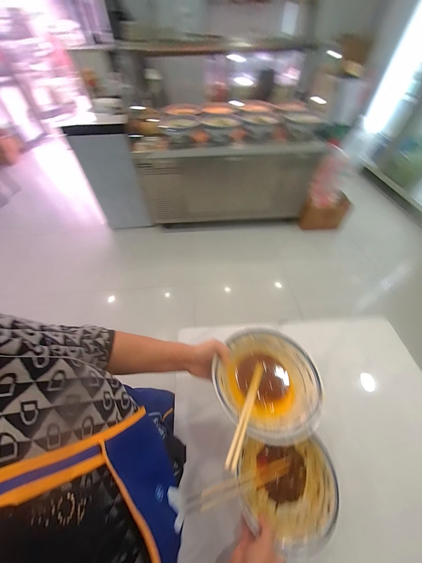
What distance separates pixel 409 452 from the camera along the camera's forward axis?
0.46 m

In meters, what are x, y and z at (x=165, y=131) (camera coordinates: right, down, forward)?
(-0.314, -1.046, 1.392)

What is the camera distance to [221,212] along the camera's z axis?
194.6 cm

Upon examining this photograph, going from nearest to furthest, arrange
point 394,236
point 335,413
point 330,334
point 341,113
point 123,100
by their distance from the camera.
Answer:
1. point 335,413
2. point 330,334
3. point 341,113
4. point 123,100
5. point 394,236

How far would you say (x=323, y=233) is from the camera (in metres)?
1.97

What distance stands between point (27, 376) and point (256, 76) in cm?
251.9

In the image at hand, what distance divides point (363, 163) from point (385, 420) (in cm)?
195.3

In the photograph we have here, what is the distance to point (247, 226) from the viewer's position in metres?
2.00

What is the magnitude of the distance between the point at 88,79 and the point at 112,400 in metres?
2.09

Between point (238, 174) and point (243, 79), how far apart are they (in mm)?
835

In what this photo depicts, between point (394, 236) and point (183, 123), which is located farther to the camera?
point (394, 236)

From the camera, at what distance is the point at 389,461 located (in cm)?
46.1

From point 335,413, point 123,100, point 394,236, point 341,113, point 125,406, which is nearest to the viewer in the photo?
point 125,406

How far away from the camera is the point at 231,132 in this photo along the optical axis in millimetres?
1464

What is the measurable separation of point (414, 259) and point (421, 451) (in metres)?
2.35

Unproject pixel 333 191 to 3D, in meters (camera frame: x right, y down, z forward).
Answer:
(1.063, -0.786, 1.737)

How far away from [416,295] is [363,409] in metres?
2.33

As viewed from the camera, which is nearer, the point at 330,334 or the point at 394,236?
the point at 330,334

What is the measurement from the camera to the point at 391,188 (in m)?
1.87

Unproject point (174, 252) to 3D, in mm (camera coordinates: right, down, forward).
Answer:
(-428, -335, 2354)

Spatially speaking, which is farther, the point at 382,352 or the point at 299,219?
the point at 299,219

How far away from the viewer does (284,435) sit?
0.31 meters

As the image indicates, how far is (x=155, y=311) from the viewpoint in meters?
1.81
